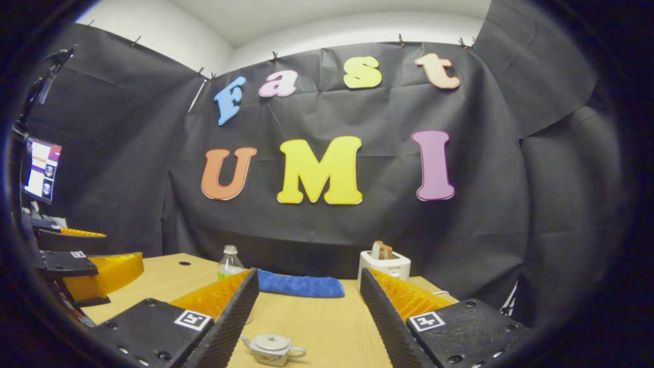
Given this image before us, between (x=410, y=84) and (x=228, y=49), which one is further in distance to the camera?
(x=228, y=49)

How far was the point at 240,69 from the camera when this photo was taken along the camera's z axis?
3.873 ft

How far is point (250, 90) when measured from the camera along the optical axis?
107.2 cm

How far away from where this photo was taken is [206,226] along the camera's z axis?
849 millimetres

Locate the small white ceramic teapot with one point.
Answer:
(274,350)

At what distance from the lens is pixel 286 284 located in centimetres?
62.2

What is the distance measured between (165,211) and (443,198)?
136.1 cm

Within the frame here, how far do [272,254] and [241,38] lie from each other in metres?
3.005

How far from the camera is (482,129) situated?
2.199ft

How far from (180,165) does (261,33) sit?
242.2 cm

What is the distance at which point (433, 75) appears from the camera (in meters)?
0.798

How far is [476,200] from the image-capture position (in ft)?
2.086

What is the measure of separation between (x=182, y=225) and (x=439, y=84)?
1.566 meters

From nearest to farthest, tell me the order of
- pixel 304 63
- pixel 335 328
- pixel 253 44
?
pixel 335 328, pixel 304 63, pixel 253 44

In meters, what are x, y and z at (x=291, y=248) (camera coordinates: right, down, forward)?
(-0.137, 0.294, 0.777)

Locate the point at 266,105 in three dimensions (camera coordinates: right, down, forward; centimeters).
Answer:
(-32.1, -48.3, 100.1)

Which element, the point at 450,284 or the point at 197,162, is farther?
the point at 197,162

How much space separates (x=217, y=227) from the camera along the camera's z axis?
0.836 metres
